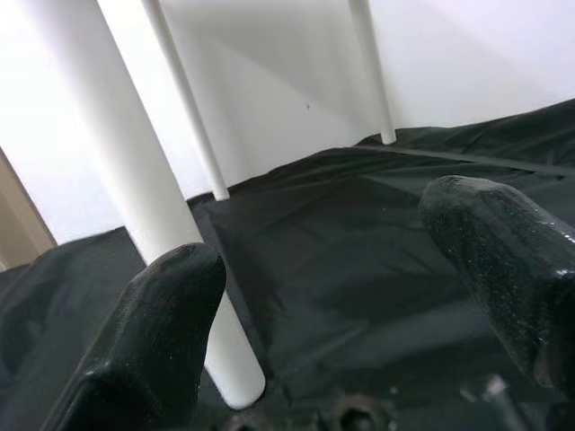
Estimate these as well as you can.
(1) Depth to the spot at pixel (217, 157), please.
A: 16.6 centimeters B: 141.9 centimeters C: 33.9 centimeters D: 69.4 centimeters
Solution: D: 69.4 centimeters
(2) Estimate how far from the lens the spot at pixel (109, 153) is.
A: 15.6 centimeters B: 10.3 centimeters
Solution: A: 15.6 centimeters
(3) Please compare the spot at pixel (174, 216) and the spot at pixel (197, 341) and say which is nearer to the camera.
A: the spot at pixel (197, 341) B: the spot at pixel (174, 216)
Solution: A: the spot at pixel (197, 341)
(4) How far is the spot at pixel (198, 117) from where the picture was taken?
A: 10.4 centimeters B: 34.8 centimeters C: 63.8 centimeters D: 19.0 centimeters
Solution: C: 63.8 centimeters
(5) The spot at pixel (495, 240) is how far from the camera?
A: 7.0 centimeters B: 14.9 centimeters C: 3.3 centimeters D: 1.6 centimeters
Solution: A: 7.0 centimeters
(6) Depth to the spot at pixel (552, 312), please.
A: 6.0 centimeters B: 4.0 centimeters
Solution: A: 6.0 centimeters
